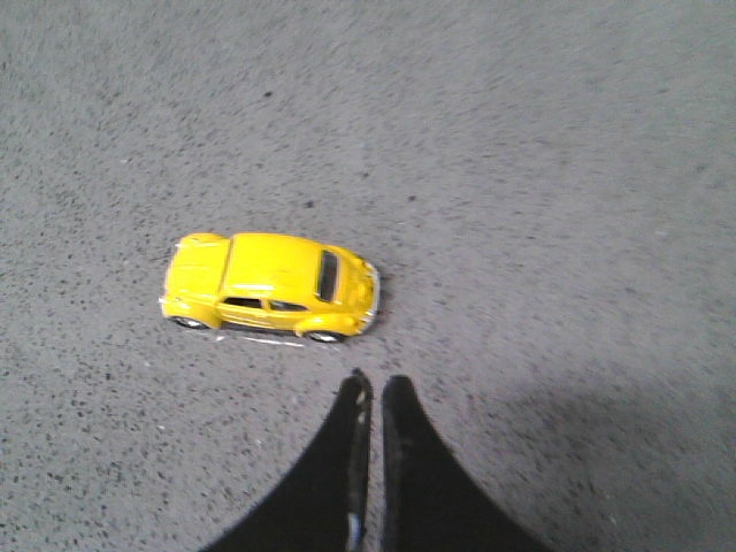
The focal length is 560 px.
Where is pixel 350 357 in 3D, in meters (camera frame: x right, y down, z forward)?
(-0.011, 0.047, 0.286)

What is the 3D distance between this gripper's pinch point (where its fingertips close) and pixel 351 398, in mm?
17

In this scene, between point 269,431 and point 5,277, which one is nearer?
point 269,431

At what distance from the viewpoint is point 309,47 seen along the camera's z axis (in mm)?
389

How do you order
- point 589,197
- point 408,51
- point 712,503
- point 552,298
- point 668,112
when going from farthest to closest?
point 408,51, point 668,112, point 589,197, point 552,298, point 712,503

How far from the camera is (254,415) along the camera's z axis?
0.273 m

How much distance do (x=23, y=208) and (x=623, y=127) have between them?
362 millimetres

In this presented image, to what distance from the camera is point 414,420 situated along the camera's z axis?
3.65 inches

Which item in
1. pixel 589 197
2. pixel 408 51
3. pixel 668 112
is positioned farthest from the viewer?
pixel 408 51

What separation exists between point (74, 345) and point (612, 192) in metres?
0.304

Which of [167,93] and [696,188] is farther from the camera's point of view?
[167,93]

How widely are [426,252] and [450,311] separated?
37 millimetres

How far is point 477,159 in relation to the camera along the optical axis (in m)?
0.340

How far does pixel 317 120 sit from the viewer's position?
0.358 meters

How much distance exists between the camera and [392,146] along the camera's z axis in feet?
1.135

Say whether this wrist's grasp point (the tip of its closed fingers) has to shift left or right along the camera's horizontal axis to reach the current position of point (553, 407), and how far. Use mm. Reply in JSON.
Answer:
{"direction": "right", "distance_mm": 86}

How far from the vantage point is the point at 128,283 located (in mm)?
308

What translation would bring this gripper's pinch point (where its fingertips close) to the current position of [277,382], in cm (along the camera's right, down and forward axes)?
(-4.8, 2.7, 16.3)

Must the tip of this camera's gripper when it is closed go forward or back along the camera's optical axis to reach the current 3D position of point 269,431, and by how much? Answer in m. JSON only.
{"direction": "forward", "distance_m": 0.152}

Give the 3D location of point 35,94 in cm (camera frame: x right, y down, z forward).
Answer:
(-22.2, -11.1, 37.5)

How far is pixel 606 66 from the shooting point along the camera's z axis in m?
0.372

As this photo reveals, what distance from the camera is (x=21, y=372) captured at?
0.938 feet

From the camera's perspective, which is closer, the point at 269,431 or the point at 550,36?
the point at 269,431

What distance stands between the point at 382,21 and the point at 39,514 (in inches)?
13.97

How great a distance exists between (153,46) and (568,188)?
293 millimetres

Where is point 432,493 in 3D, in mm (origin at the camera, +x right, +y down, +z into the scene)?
(8, 29, 73)
